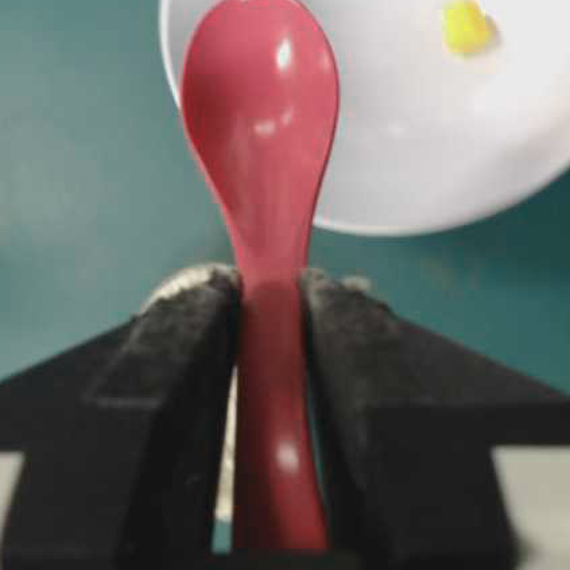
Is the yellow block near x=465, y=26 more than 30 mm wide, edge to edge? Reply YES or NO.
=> NO
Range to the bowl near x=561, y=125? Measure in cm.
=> The bowl near x=561, y=125 sits about 27 cm away.
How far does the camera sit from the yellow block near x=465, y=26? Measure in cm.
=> That's 30 cm.
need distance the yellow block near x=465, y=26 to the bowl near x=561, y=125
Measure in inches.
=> Approximately 2 in.
